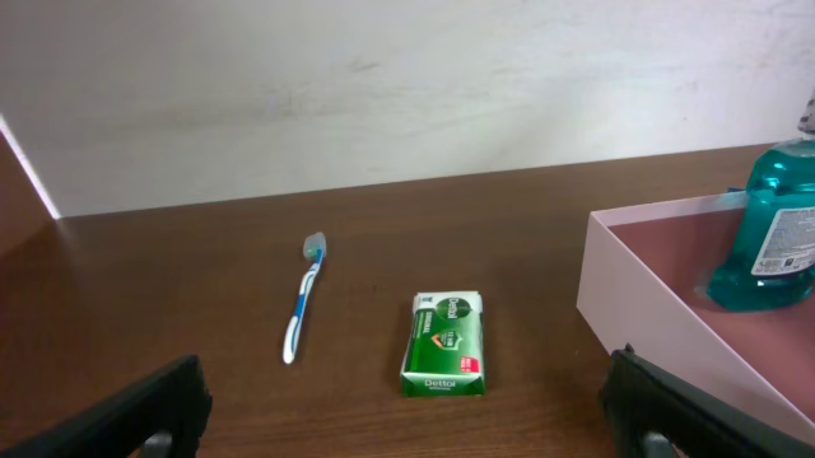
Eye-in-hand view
<question>Suppose the teal mouthwash bottle at (762, 279) is pushed on its left side, camera view. Does it slide toward the green packet at (442, 364)?
A) no
B) yes</question>
<answer>A)</answer>
<question>Reading the photo as a north-up map, which of the teal mouthwash bottle at (762, 279) or the green packet at (442, 364) would you reach first when walking in from its southern edge?
A) the teal mouthwash bottle
B) the green packet</question>
<answer>B)</answer>
<question>With columns numbered from the right edge, is the column shift that would bring the teal mouthwash bottle at (762, 279) to the centre positive or negative?
A) positive
B) negative</question>
<answer>A)</answer>
